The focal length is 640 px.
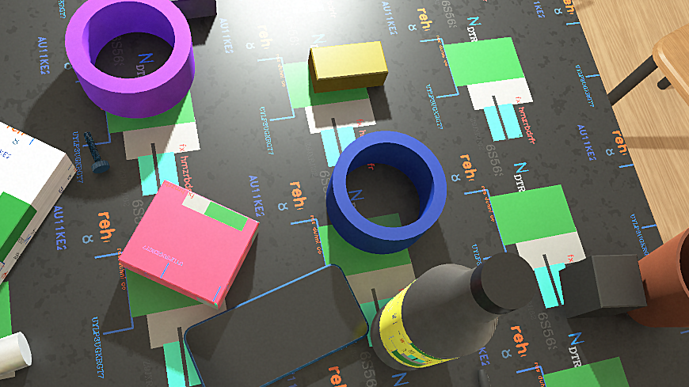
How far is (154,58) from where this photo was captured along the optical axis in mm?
599

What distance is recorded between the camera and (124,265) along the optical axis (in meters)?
0.520

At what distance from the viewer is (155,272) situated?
1.665 ft

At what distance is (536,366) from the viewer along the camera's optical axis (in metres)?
0.556

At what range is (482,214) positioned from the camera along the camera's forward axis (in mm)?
595

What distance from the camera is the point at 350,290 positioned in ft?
1.789

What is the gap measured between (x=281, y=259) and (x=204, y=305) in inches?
2.92

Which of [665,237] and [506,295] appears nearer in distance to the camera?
[506,295]

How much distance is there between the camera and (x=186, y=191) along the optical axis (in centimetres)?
53.2

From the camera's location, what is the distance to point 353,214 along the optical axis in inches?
20.70

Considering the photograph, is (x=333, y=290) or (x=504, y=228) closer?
(x=333, y=290)

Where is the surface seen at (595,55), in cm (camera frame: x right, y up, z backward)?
(71.6, 39.6, -183.7)

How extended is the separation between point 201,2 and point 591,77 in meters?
0.398

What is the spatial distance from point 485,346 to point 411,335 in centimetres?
15.6

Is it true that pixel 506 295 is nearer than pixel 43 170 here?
Yes

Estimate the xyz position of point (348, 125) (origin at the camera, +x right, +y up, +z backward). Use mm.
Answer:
(4, 64, -605)

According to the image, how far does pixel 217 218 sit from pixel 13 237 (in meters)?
0.155
